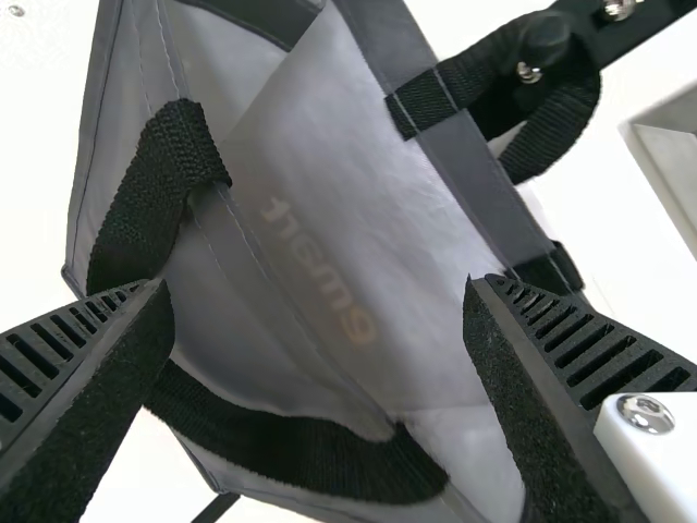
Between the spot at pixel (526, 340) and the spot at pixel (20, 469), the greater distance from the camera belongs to the spot at pixel (526, 340).
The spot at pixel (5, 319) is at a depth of 0.400 metres.
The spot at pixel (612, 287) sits 0.400 metres from the camera.
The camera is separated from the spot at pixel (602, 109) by 0.342 metres.
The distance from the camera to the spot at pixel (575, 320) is 0.087 metres.
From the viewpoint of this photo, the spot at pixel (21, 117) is 0.468 metres away.
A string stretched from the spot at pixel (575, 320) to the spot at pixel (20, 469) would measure 0.099 metres.
